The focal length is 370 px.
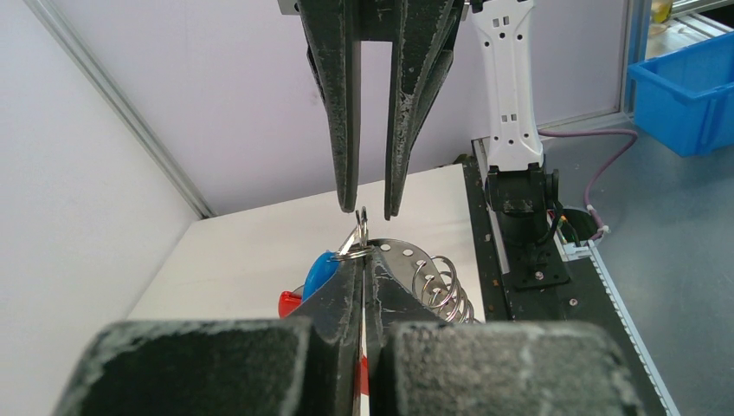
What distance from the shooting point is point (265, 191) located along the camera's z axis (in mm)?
968

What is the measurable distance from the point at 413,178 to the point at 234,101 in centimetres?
42.8

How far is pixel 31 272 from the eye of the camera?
0.62 meters

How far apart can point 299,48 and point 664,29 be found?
0.90 meters

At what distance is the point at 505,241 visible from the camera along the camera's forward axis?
567 millimetres

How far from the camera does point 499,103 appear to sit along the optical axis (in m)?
0.43

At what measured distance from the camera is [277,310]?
24.94 inches

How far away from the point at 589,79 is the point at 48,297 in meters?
1.06

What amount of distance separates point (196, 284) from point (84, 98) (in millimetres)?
450

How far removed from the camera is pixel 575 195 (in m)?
0.60

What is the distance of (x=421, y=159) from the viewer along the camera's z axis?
866mm

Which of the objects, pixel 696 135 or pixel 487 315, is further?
pixel 696 135

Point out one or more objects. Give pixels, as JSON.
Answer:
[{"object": "small silver ring", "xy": [350, 254]}]

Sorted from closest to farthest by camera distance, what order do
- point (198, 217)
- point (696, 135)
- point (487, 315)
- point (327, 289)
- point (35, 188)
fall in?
1. point (327, 289)
2. point (487, 315)
3. point (696, 135)
4. point (35, 188)
5. point (198, 217)

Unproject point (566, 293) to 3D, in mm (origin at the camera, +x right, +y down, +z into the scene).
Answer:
(255, 108, 477)

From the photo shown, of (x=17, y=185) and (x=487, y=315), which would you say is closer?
(x=487, y=315)

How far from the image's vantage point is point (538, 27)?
2.162 ft

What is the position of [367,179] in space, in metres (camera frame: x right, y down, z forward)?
(-0.004, -0.072, 0.908)
